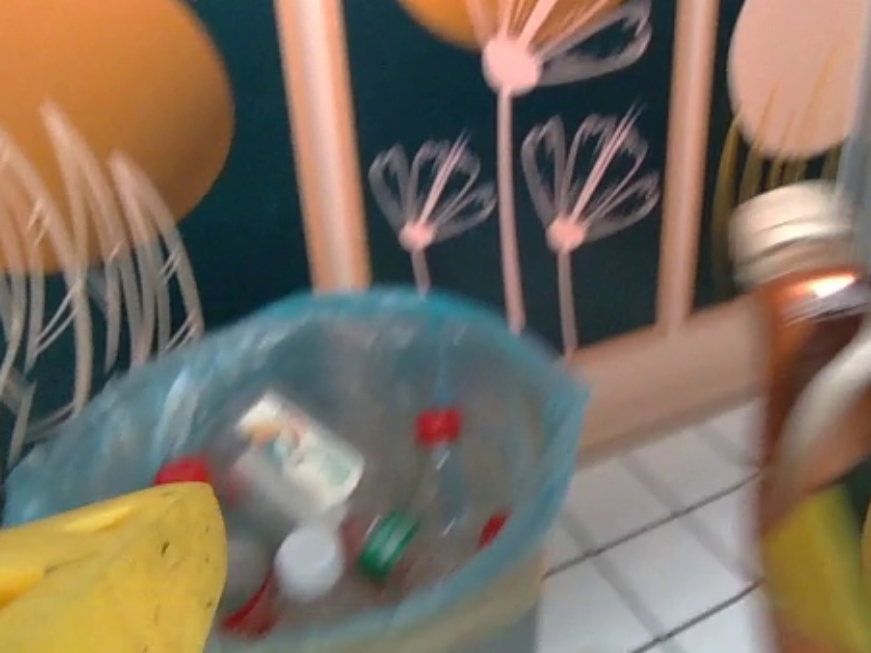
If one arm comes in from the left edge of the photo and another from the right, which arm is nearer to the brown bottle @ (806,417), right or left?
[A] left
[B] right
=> B
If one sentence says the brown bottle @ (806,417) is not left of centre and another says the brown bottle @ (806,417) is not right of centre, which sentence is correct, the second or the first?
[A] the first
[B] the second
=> A
